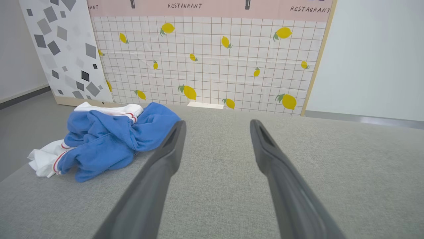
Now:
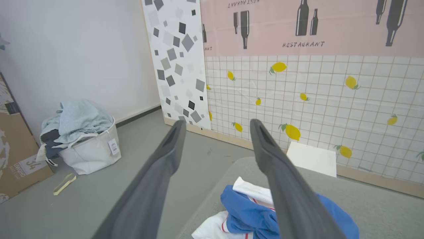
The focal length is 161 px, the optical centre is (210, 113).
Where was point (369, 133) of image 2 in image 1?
[243, 85]
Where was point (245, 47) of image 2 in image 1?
[133, 7]
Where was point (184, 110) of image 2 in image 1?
[77, 83]
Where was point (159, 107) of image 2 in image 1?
[48, 86]
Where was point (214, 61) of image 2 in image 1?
[102, 21]
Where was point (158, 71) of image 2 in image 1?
[36, 36]
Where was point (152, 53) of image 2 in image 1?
[24, 13]
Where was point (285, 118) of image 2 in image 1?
[181, 79]
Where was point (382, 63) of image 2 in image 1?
[244, 24]
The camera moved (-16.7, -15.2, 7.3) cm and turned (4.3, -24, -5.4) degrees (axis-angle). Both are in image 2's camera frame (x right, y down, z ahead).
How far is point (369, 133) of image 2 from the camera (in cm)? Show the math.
Same point in image 1: (243, 85)
Lens distortion: too large to triangulate
Depth by eye ≈ 70.2 cm
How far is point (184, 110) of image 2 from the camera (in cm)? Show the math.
Same point in image 1: (77, 83)
Lens distortion: small
Corrected for the turn = (77, 83) rotated by (-4.3, 24, 5.4) degrees = (168, 93)
Parallax in y = 93 − 110 = -17 px
Pixels from centre = 93 − 113 = -20 px
Depth = (focal length × move down − pixels from centre × move ahead) ÷ parallax = (161 × (-15.2) − (-20) × 7.3) ÷ (-17) = (-2447.2 − (-146)) ÷ (-17) = -2301.2 ÷ (-17) = 135.4 cm
